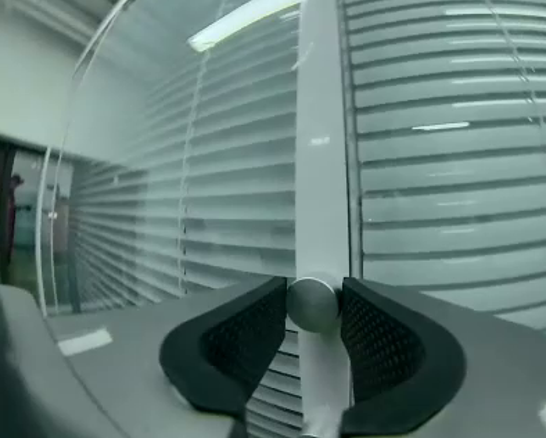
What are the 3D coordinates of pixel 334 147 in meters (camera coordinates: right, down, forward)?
(0.035, -0.041, 0.113)

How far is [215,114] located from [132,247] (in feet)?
0.769

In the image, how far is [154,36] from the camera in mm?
344

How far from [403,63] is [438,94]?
0.042 metres

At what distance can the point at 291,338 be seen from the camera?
0.163 metres

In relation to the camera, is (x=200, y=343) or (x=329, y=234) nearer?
(x=200, y=343)

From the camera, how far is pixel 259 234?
0.587ft

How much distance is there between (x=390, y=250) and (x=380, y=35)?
0.623 ft

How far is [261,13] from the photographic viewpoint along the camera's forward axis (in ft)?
0.609

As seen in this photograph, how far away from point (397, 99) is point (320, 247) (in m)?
0.128

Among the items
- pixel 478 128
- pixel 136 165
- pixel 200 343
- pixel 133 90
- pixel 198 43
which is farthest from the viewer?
pixel 133 90

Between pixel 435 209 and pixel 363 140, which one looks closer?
pixel 435 209

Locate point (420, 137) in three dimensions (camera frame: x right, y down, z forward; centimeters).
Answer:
(10.5, -5.7, 11.8)

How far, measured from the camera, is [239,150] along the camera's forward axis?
192 millimetres

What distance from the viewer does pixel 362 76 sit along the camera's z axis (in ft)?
0.458

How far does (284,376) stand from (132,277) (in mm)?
265

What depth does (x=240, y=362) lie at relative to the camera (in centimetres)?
7.5

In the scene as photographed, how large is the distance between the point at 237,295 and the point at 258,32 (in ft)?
0.852

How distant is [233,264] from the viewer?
19.5 centimetres

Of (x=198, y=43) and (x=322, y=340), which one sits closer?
(x=322, y=340)

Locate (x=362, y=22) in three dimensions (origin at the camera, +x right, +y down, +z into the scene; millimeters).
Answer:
(78, -189, 135)

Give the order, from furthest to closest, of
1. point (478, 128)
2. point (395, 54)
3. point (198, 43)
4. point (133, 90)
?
1. point (133, 90)
2. point (198, 43)
3. point (395, 54)
4. point (478, 128)

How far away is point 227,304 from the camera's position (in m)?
0.076
